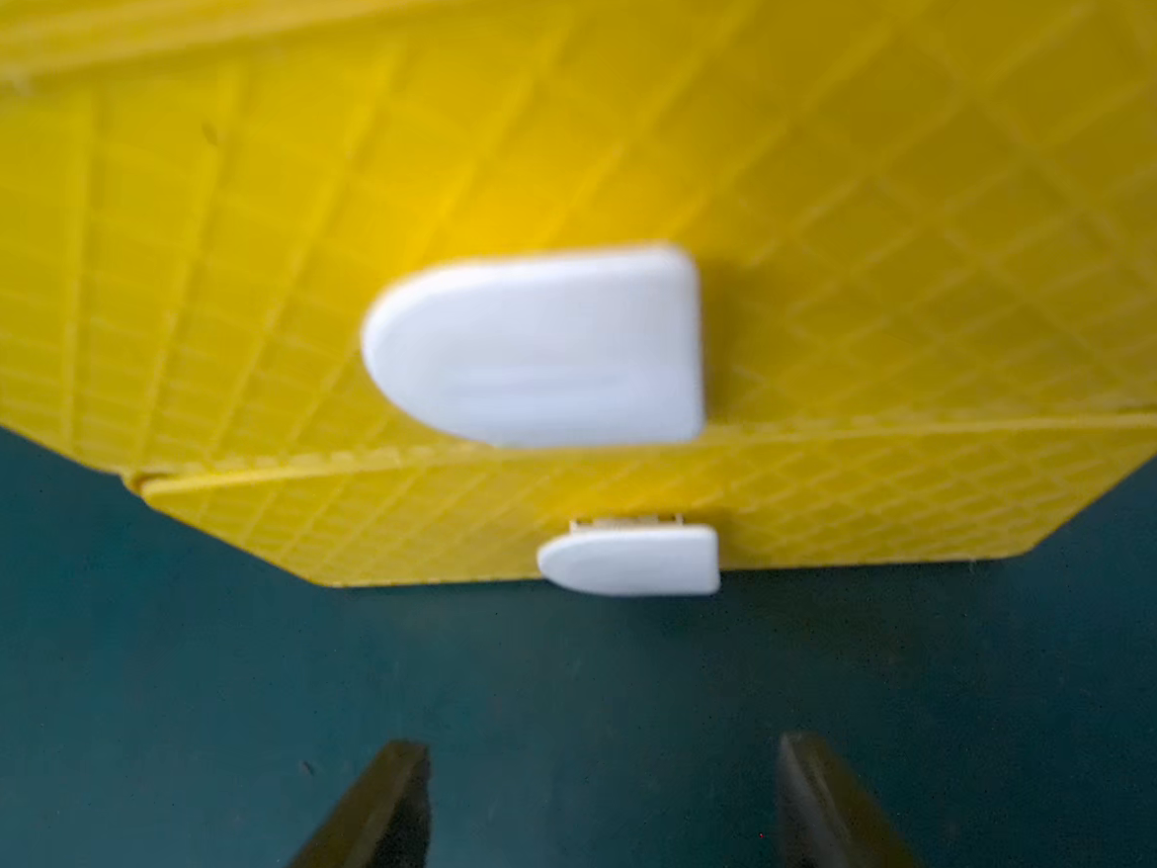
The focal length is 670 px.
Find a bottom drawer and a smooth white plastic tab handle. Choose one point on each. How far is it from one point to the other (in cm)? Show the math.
Bottom drawer: at (944, 491), depth ≈ 12.4 cm
Smooth white plastic tab handle: at (541, 352), depth ≈ 6.8 cm
Offset across the image ≈ 7.5 cm
Depth offset = 12.4 − 6.8 = 5.6 cm
Distance = √(offset across the image² + depth offset²) = √(7.5² + 5.6²) = 9.4 cm
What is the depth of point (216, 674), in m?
0.184
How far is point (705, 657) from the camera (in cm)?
16.8
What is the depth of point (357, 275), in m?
0.071
